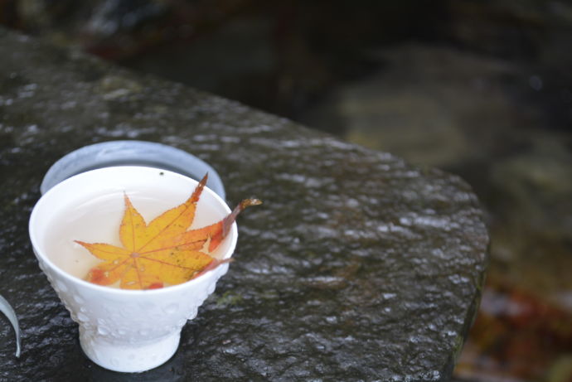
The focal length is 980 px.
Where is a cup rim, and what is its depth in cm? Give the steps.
Position in the image: (118, 290)
Endpoints: (28, 229), (235, 245)
Apparent size = sqrt((235 - 28)**2 + (245 - 229)**2) = 208 px
Physical size ~ 8.1 cm
Distance from the camera = focal length * physical size / apparent size = 980 * 8.1 / 208 = 38.2 cm
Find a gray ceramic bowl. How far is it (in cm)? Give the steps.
Position in the image: (131, 159)
Endpoints: (53, 164), (215, 171)
Apparent size = sqrt((215 - 53)**2 + (171 - 164)**2) = 162 px
Physical size ~ 8.0 cm
Distance from the camera = focal length * physical size / apparent size = 980 * 8.0 / 162 = 48.4 cm
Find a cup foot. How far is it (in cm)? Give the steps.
Position in the image: (128, 352)
Endpoints: (81, 348), (174, 353)
Apparent size = sqrt((174 - 81)**2 + (353 - 348)**2) = 93 px
Physical size ~ 4.0 cm
Distance from the camera = focal length * physical size / apparent size = 980 * 4.0 / 93 = 42.2 cm
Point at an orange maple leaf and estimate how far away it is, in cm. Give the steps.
Position in the image: (160, 246)
Endpoints: (85, 278), (259, 203)
Apparent size = sqrt((259 - 85)**2 + (278 - 203)**2) = 189 px
Physical size ~ 7.6 cm
Distance from the camera = focal length * physical size / apparent size = 980 * 7.6 / 189 = 39.4 cm
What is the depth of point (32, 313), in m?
0.443
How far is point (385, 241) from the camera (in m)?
0.511
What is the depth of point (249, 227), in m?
0.505
